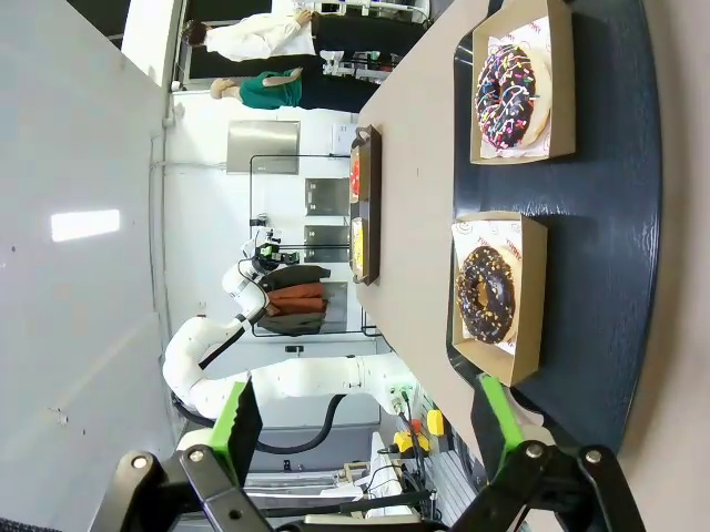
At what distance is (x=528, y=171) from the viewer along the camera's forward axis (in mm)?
337

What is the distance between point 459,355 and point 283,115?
4.400 m

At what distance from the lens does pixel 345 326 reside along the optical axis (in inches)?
177.90

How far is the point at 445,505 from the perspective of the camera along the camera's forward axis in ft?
2.823

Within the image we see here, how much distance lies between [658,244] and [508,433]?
0.600 feet

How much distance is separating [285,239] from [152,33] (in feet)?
9.356

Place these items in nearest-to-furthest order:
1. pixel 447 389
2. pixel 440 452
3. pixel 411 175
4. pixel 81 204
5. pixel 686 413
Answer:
1. pixel 686 413
2. pixel 447 389
3. pixel 411 175
4. pixel 440 452
5. pixel 81 204

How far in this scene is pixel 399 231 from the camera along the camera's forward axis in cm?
78.2

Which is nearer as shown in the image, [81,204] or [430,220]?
[430,220]

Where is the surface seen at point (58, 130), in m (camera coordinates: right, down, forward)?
(-2.003, -0.969, 2.047)

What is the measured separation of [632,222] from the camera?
21.8 cm

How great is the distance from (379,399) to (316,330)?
10.587ft

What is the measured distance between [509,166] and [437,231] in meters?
0.223

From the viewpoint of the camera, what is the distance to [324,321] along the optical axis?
4.471m

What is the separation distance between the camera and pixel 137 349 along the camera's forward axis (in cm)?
339.9

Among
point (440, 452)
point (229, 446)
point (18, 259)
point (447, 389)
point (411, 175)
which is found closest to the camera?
point (229, 446)

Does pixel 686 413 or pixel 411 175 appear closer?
pixel 686 413

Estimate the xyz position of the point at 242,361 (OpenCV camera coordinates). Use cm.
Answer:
(-127.9, 98.7, 432.5)

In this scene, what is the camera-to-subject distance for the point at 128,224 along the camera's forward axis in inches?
130.52

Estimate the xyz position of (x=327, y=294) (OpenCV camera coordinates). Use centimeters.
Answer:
(-31.6, 22.4, 446.9)

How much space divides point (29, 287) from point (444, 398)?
2.419 meters

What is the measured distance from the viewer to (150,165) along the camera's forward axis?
3.818m

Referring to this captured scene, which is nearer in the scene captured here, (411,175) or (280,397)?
(411,175)
